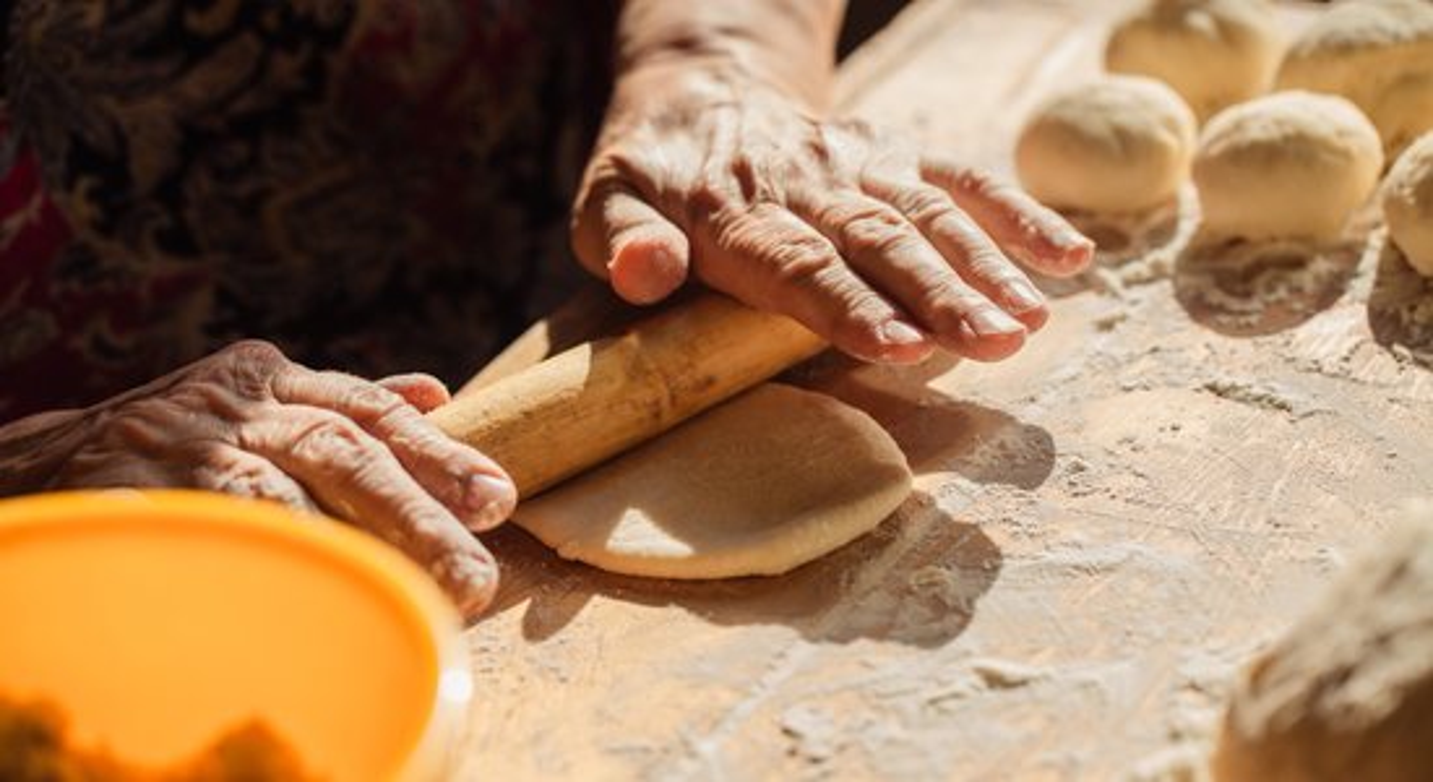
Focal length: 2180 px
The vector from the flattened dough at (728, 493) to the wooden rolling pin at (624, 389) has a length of 0.042 meters.
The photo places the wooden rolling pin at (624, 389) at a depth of 0.587 meters.
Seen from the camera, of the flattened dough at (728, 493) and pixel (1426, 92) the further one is pixel (1426, 92).
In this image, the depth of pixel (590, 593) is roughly 0.553 meters.
